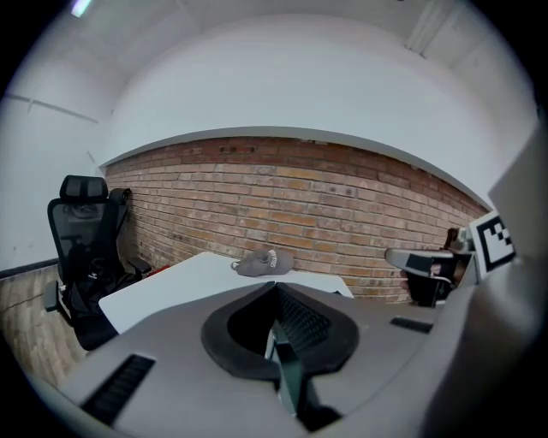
Quick one: depth of the spot at pixel (282,289) (mm)? Roughly is fine. Answer in JSON.
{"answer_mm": 96}
distance from camera to the spot at pixel (310,121) (mm)? Roughly is fine. Answer in JSON.
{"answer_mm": 475}
In terms of depth, which comes first from the camera: the spot at pixel (162,221) or the spot at pixel (288,116)? Answer in JSON.
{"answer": "spot at pixel (288,116)"}
Camera distance of the spot at pixel (352,280) (mm)? Roughly is fine. Answer in JSON.
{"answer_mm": 625}
Camera-to-spot at pixel (384,230) range (mm)? Roughly is fine. Answer in JSON.
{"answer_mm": 584}
Has the spot at pixel (334,198) got more than 810mm of space between it and the camera? Answer in JSON.
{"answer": false}
how far apart the spot at pixel (162,221) and the spot at pixel (288,116)
Give it in mm. Roughly is fine. Answer in JSON.
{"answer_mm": 1084}
